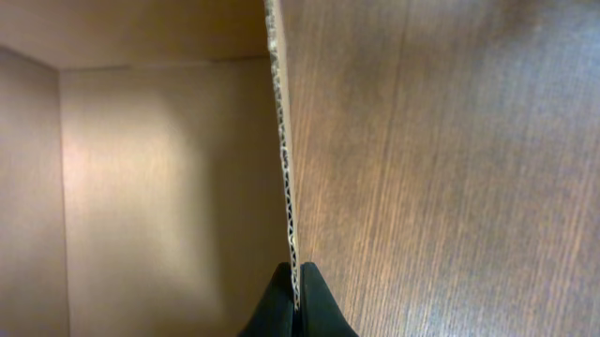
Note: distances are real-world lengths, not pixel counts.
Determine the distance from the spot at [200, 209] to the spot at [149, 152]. 43 millimetres.
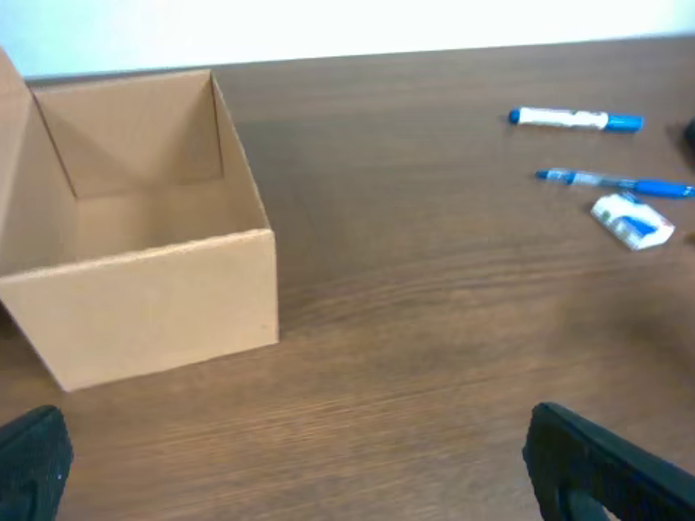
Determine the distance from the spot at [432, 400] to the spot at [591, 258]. 199 millimetres.
